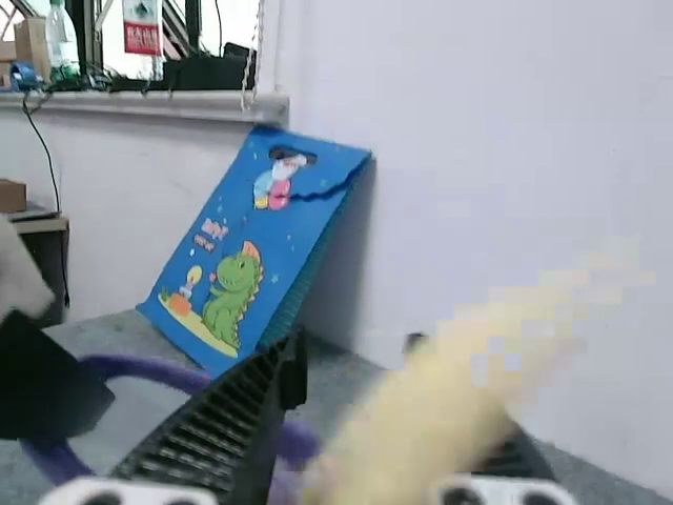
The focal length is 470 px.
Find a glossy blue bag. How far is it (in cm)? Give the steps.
Position in the image: (264, 263)
Edge pixels: (188, 356), (326, 141)
Size in the image = √((326 − 188)² + (356 − 141)²) = 255 px
Actual size ≈ 26.5 cm
Depth = focal length × actual size / size in the image = 470 × 26.5 / 255 = 48.8 cm
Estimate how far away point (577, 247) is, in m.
0.368
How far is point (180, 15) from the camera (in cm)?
85.8
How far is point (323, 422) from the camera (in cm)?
39.9
